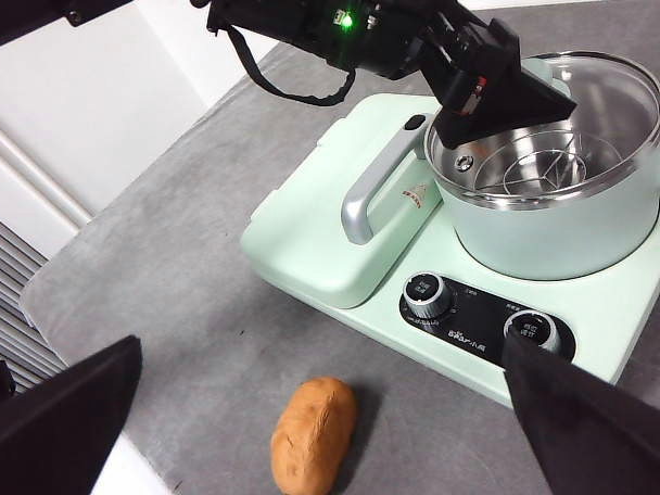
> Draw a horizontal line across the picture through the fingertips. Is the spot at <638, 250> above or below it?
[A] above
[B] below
[A] above
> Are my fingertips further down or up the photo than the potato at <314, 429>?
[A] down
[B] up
[B] up
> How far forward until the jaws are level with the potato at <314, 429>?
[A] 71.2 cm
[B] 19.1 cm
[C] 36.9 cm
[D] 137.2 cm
[B] 19.1 cm
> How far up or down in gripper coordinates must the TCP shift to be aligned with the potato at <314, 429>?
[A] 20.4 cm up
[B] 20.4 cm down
[B] 20.4 cm down
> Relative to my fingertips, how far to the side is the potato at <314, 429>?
0.6 cm left
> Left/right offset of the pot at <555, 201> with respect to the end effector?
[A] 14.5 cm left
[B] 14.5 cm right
[B] 14.5 cm right
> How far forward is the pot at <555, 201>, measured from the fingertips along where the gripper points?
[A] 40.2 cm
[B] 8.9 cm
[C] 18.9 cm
[C] 18.9 cm
